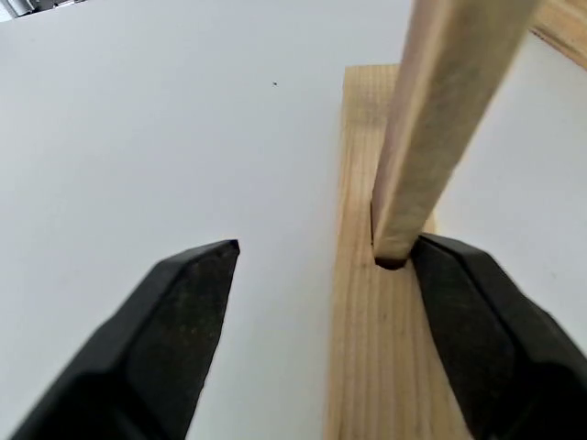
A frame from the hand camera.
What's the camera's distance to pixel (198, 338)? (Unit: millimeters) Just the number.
70
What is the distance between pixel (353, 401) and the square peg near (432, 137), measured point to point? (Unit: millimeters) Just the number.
68
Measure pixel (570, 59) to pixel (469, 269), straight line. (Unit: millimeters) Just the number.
232
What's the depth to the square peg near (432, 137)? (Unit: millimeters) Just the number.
53
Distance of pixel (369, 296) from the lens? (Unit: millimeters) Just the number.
88
